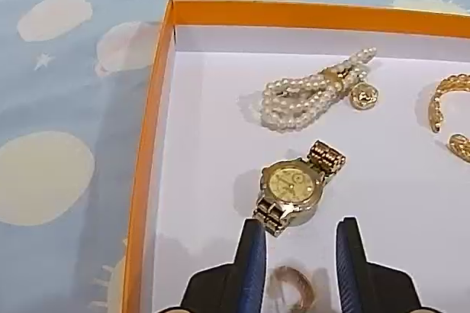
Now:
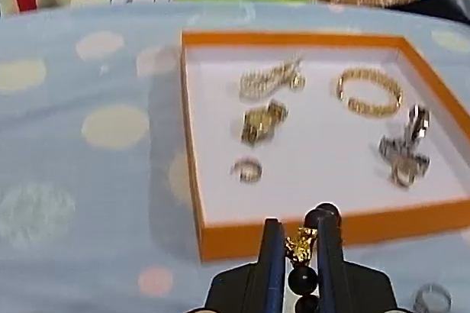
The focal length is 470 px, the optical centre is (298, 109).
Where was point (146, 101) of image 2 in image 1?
[98, 125]
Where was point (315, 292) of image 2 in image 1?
moved
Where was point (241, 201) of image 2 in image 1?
out of view
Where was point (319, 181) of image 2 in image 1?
out of view
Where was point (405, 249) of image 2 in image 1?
out of view
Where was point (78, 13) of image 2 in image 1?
out of view
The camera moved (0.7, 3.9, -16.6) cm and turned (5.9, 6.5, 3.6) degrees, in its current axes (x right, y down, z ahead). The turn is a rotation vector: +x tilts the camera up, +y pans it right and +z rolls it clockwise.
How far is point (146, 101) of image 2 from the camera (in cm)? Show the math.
Same point in image 1: (98, 125)
Lens distortion: too large to triangulate
Estimated depth ~ 34.7 cm
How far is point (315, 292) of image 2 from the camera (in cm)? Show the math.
Same point in image 1: it moved, so can't triangulate
Estimated depth ~ 12.0 cm
